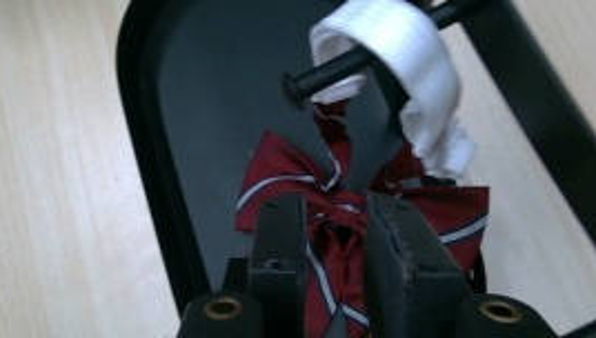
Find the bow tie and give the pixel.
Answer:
(294, 181)

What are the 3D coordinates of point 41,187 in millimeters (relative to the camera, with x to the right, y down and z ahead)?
(-167, 12, 308)

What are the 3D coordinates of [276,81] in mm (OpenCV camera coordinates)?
(-13, -54, 301)

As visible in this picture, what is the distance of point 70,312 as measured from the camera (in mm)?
284

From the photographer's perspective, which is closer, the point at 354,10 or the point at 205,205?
the point at 354,10

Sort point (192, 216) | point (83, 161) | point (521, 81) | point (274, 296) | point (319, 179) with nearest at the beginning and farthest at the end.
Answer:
point (274, 296)
point (521, 81)
point (319, 179)
point (192, 216)
point (83, 161)

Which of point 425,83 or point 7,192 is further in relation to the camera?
point 7,192

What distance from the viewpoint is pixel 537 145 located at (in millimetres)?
102

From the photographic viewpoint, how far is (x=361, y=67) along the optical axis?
10.0cm

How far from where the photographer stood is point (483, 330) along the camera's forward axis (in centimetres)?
6.3

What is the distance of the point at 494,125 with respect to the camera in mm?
279

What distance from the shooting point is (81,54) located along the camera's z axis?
1.081ft

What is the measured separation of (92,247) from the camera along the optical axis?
293mm

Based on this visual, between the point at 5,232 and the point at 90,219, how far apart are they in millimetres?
59

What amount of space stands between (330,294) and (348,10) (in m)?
0.18

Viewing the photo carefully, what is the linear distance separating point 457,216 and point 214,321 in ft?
0.60

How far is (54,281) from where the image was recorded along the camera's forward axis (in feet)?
0.95

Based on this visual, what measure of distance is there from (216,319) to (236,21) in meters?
0.28
